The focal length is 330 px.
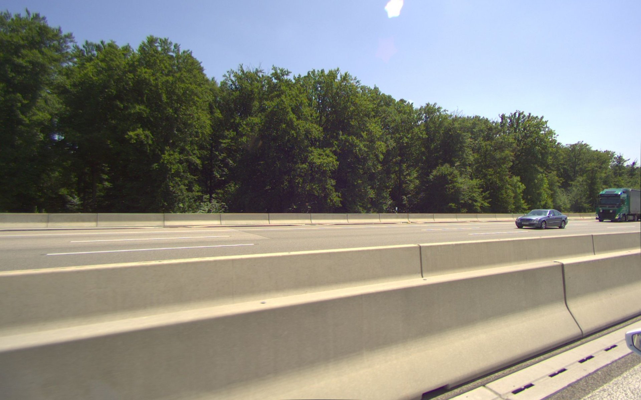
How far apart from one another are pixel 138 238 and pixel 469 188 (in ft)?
211

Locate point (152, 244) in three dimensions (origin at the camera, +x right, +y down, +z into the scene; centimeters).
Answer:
(-590, 141, 1136)

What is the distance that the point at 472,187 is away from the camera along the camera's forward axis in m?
65.9

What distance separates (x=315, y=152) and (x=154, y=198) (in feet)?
69.8

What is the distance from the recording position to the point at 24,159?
116ft

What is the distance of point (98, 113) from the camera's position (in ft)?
126

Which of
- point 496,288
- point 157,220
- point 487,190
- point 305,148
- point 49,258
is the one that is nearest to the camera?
point 496,288

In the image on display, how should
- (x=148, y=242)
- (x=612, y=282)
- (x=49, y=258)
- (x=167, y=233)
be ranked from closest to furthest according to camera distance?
(x=612, y=282), (x=49, y=258), (x=148, y=242), (x=167, y=233)

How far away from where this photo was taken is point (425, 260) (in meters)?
5.32

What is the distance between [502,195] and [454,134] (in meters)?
15.6

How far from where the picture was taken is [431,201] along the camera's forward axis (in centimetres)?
6586

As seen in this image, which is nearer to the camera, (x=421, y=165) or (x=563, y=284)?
(x=563, y=284)

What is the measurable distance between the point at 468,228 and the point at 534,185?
229 feet

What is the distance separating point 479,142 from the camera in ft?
237

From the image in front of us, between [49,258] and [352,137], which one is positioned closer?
[49,258]

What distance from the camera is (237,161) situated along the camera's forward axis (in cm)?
4663

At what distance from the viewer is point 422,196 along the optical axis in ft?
217

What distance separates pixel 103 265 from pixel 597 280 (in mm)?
9380

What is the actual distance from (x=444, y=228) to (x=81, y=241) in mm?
19927

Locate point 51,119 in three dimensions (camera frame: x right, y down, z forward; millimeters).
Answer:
(-30266, -8890, 36600)

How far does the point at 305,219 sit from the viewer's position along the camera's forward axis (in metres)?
26.0

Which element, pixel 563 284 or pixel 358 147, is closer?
pixel 563 284

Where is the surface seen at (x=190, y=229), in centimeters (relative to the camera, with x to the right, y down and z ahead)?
(-763, 148, 1894)
